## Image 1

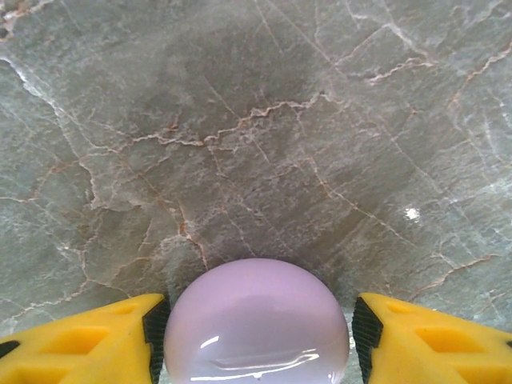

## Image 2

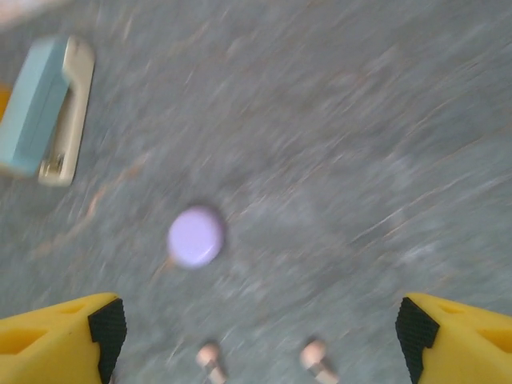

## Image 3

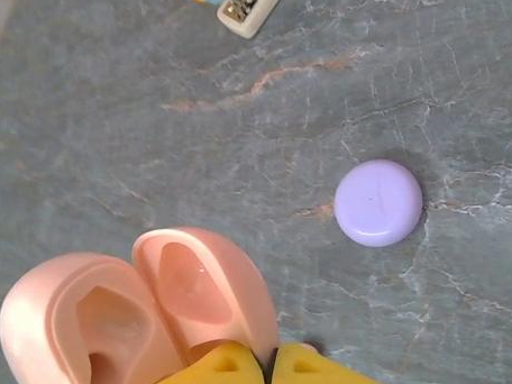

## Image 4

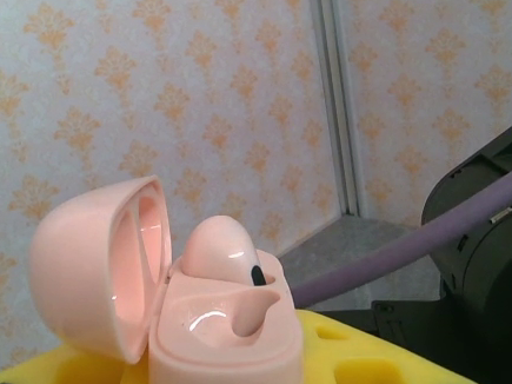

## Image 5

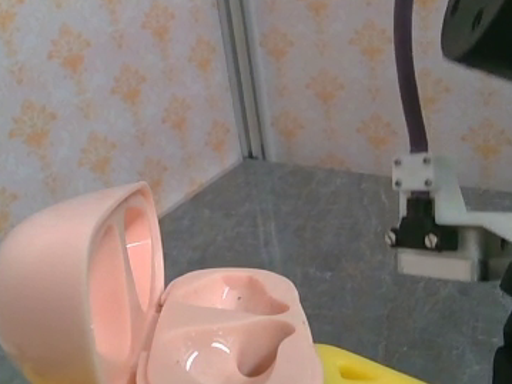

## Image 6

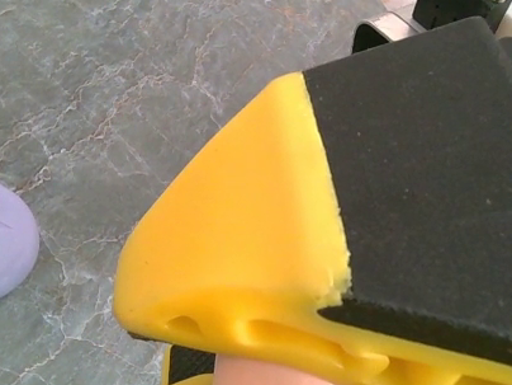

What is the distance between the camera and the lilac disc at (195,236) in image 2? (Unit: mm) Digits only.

263

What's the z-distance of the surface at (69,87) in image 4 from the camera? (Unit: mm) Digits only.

533

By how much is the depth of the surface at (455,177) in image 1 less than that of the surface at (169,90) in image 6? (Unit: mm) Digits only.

224

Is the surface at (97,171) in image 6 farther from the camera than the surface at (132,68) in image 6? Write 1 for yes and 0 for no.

0

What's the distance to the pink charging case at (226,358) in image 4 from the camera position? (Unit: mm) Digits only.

54

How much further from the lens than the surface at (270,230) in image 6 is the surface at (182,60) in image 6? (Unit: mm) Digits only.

274

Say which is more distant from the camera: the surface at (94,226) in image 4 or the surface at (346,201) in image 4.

surface at (346,201) in image 4

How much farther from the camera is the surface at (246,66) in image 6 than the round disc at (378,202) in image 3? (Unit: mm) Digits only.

131

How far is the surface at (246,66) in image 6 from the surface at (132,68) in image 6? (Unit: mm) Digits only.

98

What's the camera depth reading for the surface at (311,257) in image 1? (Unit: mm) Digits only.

90

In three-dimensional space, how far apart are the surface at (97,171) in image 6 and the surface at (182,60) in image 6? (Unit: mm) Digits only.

110

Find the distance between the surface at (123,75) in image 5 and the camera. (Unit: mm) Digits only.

665

